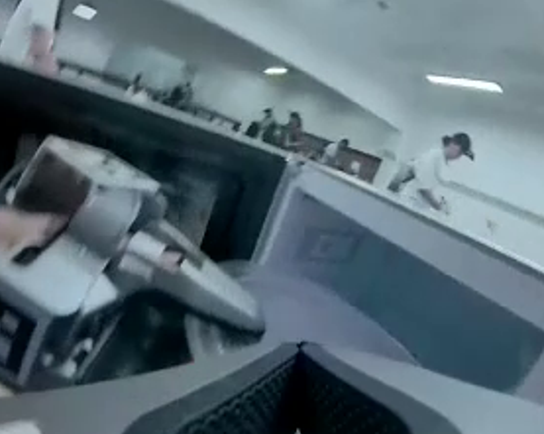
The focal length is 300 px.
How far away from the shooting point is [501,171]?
152.14 inches

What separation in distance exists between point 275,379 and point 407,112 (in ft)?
20.386

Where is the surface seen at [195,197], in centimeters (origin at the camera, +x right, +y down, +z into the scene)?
(-8.5, -2.1, 32.6)

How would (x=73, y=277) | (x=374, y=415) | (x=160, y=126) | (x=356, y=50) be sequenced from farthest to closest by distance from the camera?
(x=356, y=50), (x=160, y=126), (x=73, y=277), (x=374, y=415)

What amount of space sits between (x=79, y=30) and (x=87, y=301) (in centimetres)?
519.4

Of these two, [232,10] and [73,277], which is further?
[232,10]

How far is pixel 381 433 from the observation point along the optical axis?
6.4 centimetres

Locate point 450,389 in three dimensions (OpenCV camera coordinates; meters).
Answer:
(0.048, 0.049, 0.067)

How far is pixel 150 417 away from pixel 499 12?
14.239ft

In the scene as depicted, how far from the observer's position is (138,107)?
0.864 ft

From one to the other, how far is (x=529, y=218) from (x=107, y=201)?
5087mm

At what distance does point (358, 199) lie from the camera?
0.259 m

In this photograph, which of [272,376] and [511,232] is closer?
[272,376]

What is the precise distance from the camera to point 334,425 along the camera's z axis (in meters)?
0.082

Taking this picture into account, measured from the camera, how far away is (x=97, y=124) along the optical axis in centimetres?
26.1

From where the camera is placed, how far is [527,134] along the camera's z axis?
11.657 feet

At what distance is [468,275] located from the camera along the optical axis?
17.1 centimetres

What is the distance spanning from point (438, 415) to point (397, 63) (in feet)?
19.592

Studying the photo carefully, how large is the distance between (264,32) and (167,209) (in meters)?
4.650

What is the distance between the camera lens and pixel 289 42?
13.825 feet

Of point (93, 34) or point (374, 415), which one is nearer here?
point (374, 415)

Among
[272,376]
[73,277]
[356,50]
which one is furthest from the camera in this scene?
[356,50]

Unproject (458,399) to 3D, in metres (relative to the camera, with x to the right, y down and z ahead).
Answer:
(0.047, 0.049, 0.062)
